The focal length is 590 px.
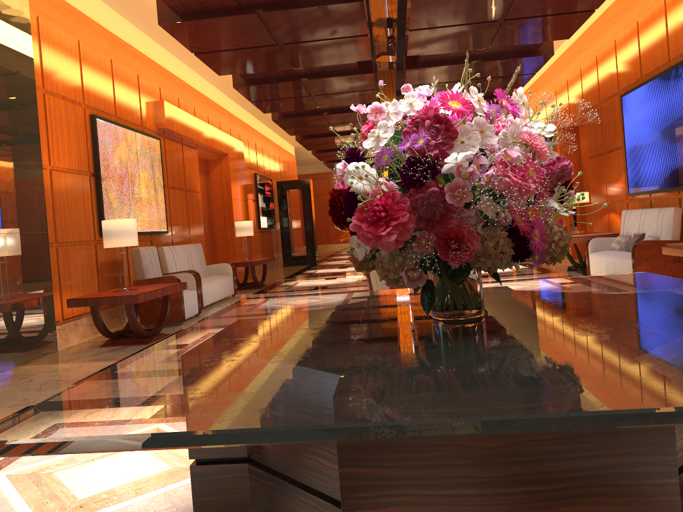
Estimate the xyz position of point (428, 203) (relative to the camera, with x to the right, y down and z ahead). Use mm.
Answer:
(199, -67, 1350)

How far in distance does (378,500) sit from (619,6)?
9.25 m

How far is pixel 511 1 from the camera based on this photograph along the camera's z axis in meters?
6.42

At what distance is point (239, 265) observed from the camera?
10.6 m

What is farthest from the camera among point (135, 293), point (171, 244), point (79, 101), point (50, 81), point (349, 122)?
point (349, 122)

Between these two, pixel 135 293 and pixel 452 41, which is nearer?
pixel 135 293

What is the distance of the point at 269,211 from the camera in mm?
16540

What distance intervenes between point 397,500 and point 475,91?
0.92 m

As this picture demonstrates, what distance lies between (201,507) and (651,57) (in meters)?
8.03

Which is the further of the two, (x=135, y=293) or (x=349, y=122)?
(x=349, y=122)

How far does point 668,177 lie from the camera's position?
23.7 ft

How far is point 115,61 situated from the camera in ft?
25.6

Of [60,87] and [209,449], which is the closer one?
[209,449]

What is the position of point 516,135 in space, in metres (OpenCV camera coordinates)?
(0.42, -0.23, 1.41)

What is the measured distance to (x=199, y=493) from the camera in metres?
1.38

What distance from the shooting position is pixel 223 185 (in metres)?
12.4

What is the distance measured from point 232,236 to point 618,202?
737 centimetres

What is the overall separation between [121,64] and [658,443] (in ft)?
27.4

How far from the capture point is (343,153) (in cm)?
1812

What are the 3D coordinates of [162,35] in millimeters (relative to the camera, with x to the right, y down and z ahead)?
(-2751, -3034, 9080)

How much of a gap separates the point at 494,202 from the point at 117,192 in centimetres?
684

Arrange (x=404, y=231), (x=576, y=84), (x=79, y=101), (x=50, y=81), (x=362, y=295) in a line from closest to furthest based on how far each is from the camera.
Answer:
(x=404, y=231), (x=362, y=295), (x=50, y=81), (x=79, y=101), (x=576, y=84)

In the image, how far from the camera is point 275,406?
0.90m
